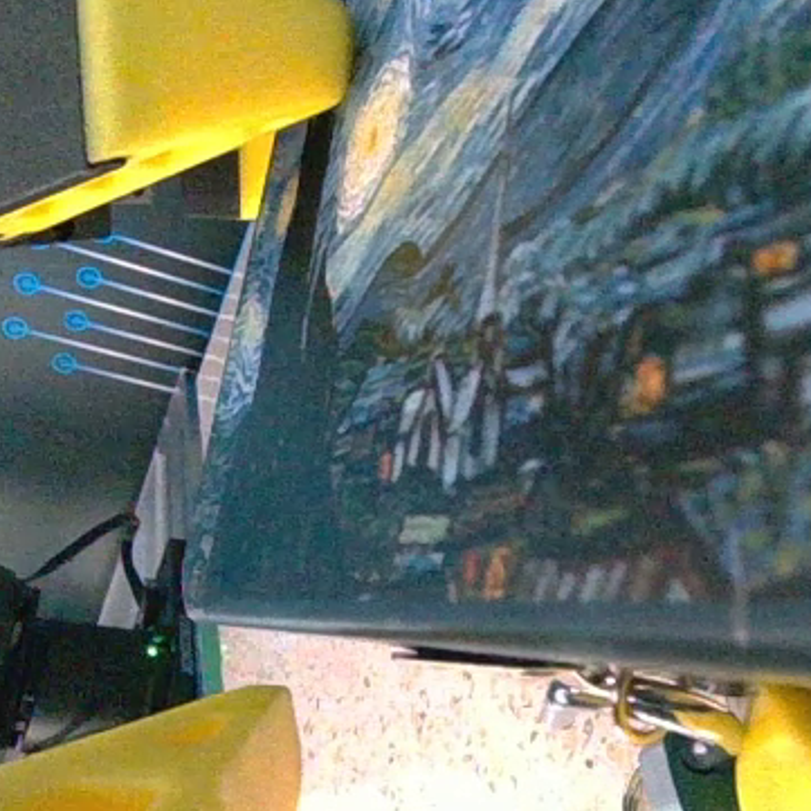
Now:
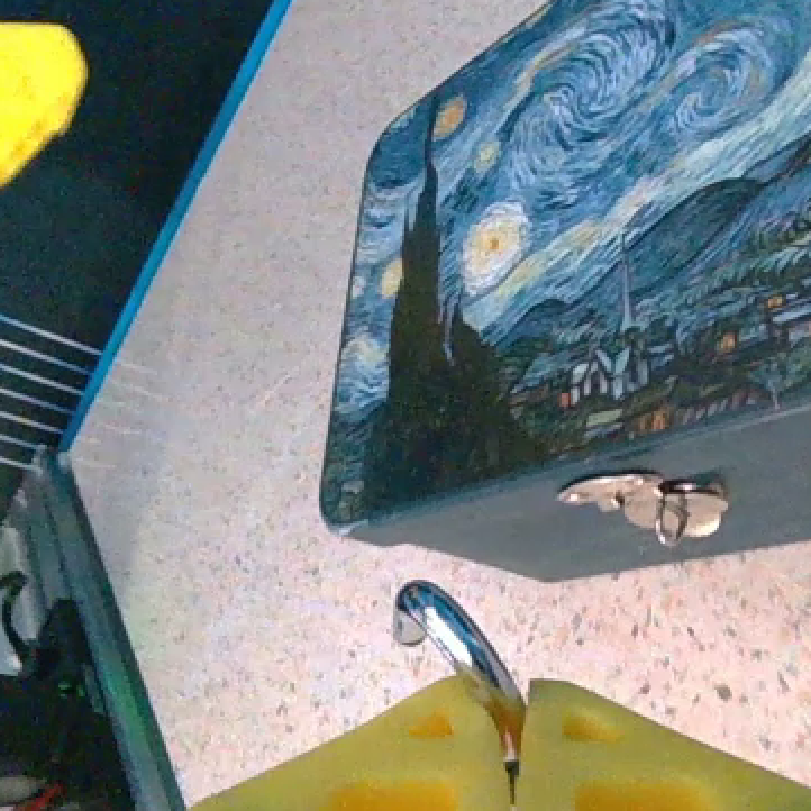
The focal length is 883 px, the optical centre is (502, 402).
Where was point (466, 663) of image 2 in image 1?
moved
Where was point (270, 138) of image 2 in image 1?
hidden
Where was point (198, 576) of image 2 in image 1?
hidden
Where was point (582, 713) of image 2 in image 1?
on the gripper
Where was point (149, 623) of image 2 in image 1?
hidden
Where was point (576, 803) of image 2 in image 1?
on the gripper
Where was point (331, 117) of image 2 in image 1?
out of view
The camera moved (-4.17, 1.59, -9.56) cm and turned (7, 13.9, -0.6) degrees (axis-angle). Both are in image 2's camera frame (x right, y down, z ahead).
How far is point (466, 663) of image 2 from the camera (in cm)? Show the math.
Match in image 1: it moved, so can't triangulate
Estimated depth ≈ 8.5 cm
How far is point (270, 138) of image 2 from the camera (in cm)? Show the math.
Match in image 1: hidden, so can't triangulate
Estimated depth ≈ 56.5 cm
